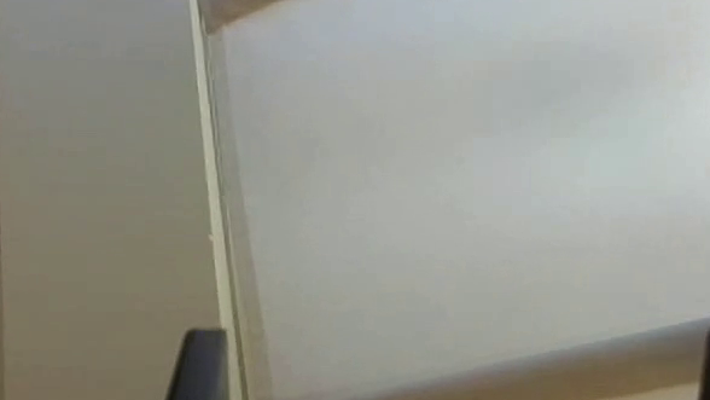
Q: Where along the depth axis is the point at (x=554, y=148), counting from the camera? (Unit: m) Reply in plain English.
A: The distance between the lens and the point at (x=554, y=148) is 0.385 m.
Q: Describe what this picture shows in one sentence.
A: A blurry close view shows a large, smooth whitish-grey surface with brownish edging beside a plain beige-grey surface, with dark gripper tips at the bottom of the frame.
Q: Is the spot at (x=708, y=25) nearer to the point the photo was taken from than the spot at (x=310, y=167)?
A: Yes.
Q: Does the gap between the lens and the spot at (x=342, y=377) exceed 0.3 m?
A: Yes.
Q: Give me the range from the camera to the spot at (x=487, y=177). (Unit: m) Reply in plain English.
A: In camera coordinates, the spot at (x=487, y=177) has a depth of 0.396 m.
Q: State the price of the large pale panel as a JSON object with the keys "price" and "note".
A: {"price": null, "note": "The price can't be told from the photo."}
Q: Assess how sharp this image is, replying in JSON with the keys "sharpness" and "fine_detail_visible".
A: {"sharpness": "soft and blurry", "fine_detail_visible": false}
